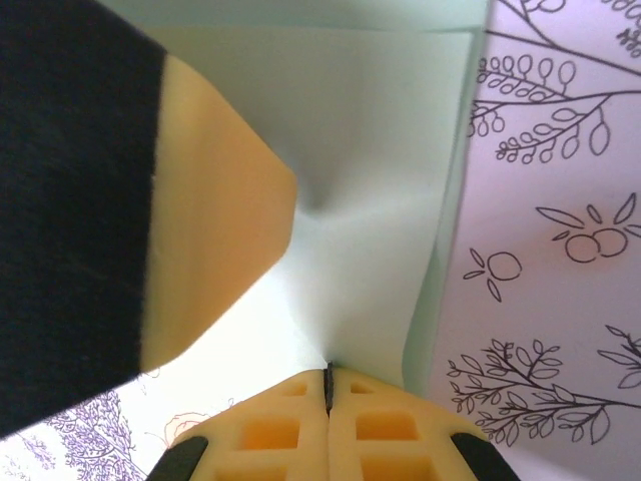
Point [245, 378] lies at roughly 10.8 cm from the camera.
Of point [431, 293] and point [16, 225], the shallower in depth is point [16, 225].
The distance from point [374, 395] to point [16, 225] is 6.4 cm.
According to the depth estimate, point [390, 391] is 7.7 cm from the camera.
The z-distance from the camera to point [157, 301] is 4.4 cm.
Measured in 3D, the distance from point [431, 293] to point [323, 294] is 2.5 cm.
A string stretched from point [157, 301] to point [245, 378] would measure 7.1 cm.
